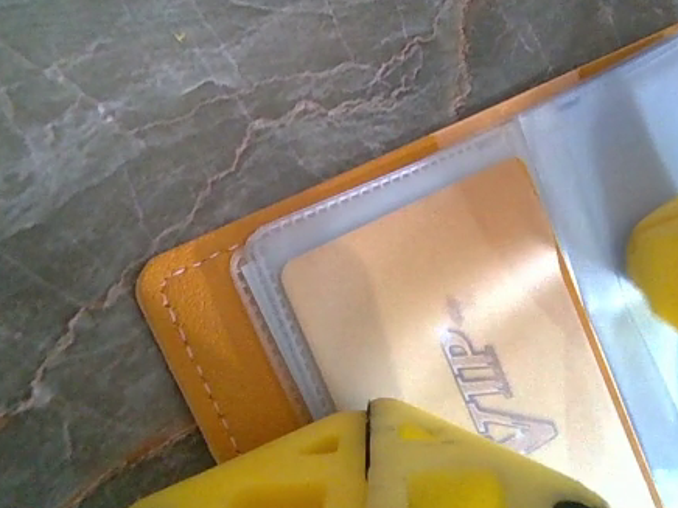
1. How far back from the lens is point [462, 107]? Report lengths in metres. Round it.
0.12 m
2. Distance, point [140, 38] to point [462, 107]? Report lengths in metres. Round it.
0.06 m
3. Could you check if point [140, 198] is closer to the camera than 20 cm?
Yes
